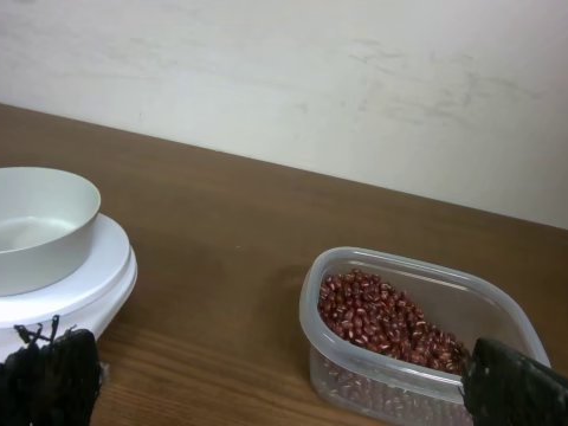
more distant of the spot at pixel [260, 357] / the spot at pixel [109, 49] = The spot at pixel [109, 49]
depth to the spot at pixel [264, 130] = 24.6 inches
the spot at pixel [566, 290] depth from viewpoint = 17.7 inches
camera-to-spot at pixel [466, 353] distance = 11.2 inches
